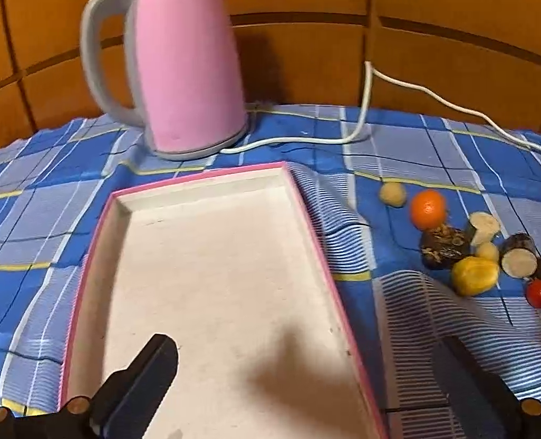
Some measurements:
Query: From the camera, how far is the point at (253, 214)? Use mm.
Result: I'd estimate 310 mm.
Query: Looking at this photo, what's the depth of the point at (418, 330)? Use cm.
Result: About 20.0 cm.
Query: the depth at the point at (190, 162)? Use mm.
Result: It's roughly 401 mm from the lens.
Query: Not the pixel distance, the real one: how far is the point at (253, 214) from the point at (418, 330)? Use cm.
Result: Just about 18.2 cm.
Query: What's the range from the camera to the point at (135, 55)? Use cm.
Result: It's about 31.9 cm away.
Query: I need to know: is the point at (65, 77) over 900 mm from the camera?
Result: No
